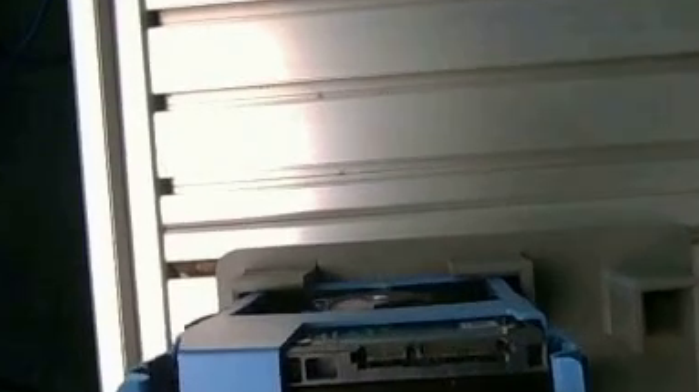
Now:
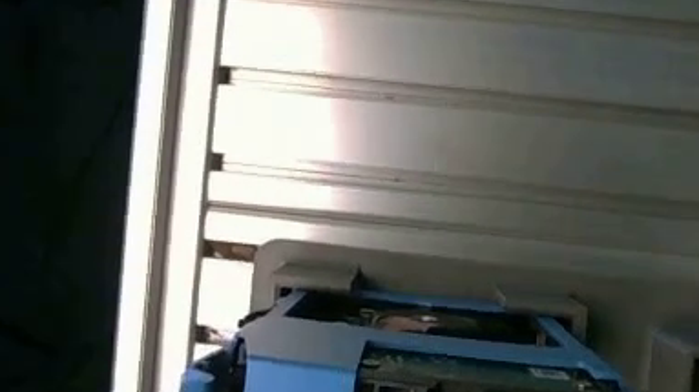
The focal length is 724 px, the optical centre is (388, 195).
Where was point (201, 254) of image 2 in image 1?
[166, 276]
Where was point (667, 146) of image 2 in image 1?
[591, 96]
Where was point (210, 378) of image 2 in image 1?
[145, 377]
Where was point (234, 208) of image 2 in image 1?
[190, 228]
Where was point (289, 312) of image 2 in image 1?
[237, 311]
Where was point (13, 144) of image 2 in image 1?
[3, 211]
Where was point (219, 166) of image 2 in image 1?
[170, 190]
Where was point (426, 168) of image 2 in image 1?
[365, 157]
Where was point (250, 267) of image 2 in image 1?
[214, 280]
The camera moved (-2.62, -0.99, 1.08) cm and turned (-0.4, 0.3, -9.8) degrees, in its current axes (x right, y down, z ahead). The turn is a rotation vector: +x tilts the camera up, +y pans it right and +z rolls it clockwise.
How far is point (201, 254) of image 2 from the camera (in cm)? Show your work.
Match in image 1: (166, 276)
Lens distortion: small
Without the rotation = (166, 276) rotated by (0.4, -0.3, 9.8) degrees = (152, 232)
Parallax in x = 152 - 201 = -49 px
Pixels from centre = 152 - 388 = -236 px
Depth = (focal length * move right - pixels from centre * move ahead) / parallax = (724 * (-2.62) - (-236) * 1.08) / (-49) = (-1896.88 - (-254.88)) / (-49) = -1642 / (-49) = 33.5 cm
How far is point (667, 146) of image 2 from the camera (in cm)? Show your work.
Match in image 1: (591, 96)
Lens distortion: small
Without the rotation = (591, 96) rotated by (0.4, -0.3, 9.8) degrees = (601, 127)
Parallax in x = 601 - 667 = -66 px
Pixels from centre = 601 - 388 = 213 px
Depth = (focal length * move right - pixels from centre * move ahead) / parallax = (724 * (-2.62) - 213 * 1.08) / (-66) = (-1896.88 - 230.04) / (-66) = -2126.92 / (-66) = 32.2 cm
